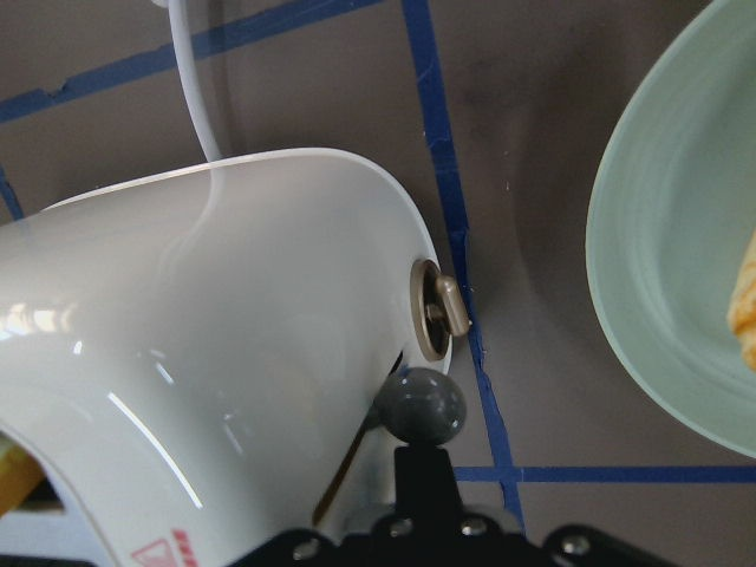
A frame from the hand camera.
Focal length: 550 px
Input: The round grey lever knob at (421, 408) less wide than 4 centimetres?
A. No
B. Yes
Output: B. Yes
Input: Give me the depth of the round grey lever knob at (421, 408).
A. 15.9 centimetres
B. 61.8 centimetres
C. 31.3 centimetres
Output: A. 15.9 centimetres
